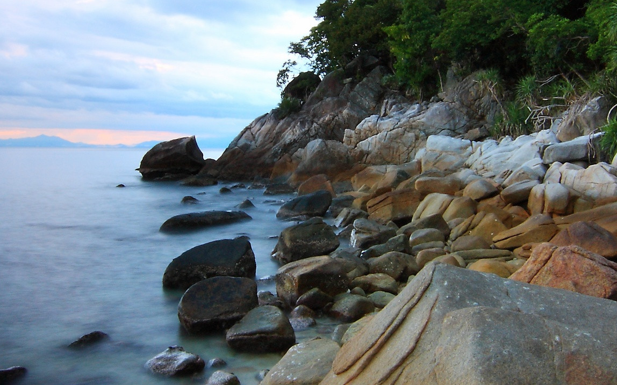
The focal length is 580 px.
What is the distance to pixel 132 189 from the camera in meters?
32.4

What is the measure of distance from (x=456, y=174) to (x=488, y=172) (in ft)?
2.84

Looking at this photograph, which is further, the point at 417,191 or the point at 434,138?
the point at 434,138

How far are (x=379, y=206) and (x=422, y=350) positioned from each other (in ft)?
41.1

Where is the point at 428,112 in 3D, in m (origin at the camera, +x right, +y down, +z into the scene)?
(5.21, -3.44, 24.95)

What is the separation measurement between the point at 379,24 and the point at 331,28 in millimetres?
3533

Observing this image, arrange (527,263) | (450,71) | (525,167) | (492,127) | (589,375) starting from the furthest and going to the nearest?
(450,71)
(492,127)
(525,167)
(527,263)
(589,375)

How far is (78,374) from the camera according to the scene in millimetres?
6812

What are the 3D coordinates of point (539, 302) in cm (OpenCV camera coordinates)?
(136, 64, 337)

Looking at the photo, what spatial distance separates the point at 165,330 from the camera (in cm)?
830

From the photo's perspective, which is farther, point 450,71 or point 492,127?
point 450,71

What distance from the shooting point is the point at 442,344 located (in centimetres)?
310

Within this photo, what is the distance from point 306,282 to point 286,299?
0.39 metres

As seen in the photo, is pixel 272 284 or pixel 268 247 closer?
pixel 272 284

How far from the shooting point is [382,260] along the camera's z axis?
9552 mm

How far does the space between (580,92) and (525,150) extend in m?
4.67

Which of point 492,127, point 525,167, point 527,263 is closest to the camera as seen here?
point 527,263

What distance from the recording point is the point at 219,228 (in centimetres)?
1748

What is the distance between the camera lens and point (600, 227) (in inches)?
311

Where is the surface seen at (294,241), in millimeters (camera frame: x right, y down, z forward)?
(-252, 976, 11616)

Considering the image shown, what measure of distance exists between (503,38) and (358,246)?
1586cm

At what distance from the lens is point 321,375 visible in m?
4.75

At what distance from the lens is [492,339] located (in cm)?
297
